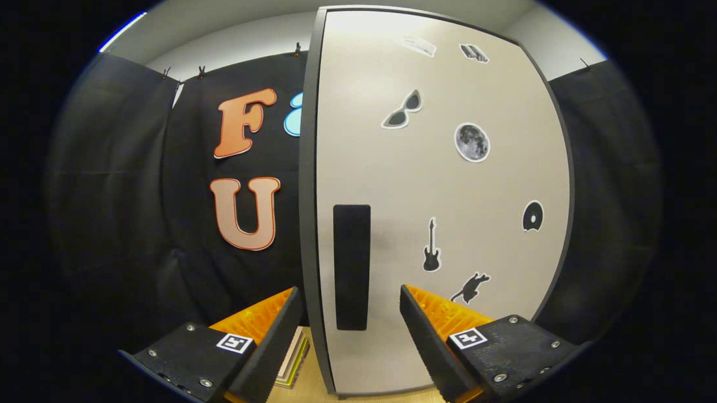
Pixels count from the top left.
**Question:** Could you tell me how far apart the guitar at column 431, row 246 and the spot at column 493, row 226 really are? Tell me briefly.
**Answer:** Straight line: 7.5 centimeters.

**Question:** Give me the range from the camera to the guitar at column 431, row 246. Tell me briefly.
**Answer:** Approximately 19.1 centimeters.

**Question:** Which is nearer in depth, the spot at column 199, row 284 or the moon at column 471, row 142? Tell me briefly.
**Answer:** The moon at column 471, row 142 is the nearer one.

**Question:** Camera-to-shoe cabinet door at column 439, row 199 range? Tell me briefly.
**Answer:** Roughly 18.9 centimeters from the viewpoint.

**Question:** Looking at this photo, is the spot at column 244, row 184 or the spot at column 508, row 244 farther from where the picture was taken? Tell me briefly.
**Answer:** The spot at column 244, row 184 is farther.

**Question:** What's the camera depth reading for the spot at column 320, row 109? Tell me briefly.
**Answer:** 18.0 centimeters.

**Question:** How far away does the dark upright handle at column 351, row 266 sit from the point where this was shot? Tell me briefly.
**Answer:** Estimated at 17.3 centimeters.

**Question:** Quick one: depth of the spot at column 329, row 90? Tell me briefly.
**Answer:** I'd estimate 18.0 centimeters.

